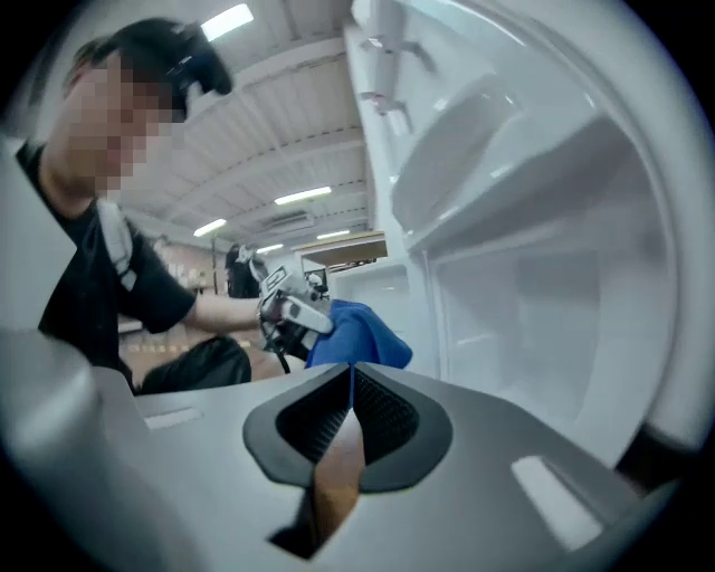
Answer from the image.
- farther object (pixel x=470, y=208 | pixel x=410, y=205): Pixel x=410, y=205
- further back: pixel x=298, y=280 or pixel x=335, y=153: Pixel x=335, y=153
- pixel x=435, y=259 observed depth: 0.26 m
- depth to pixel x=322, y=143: 2.38 m
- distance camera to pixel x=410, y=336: 0.37 m
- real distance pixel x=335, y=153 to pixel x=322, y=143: 0.44 m
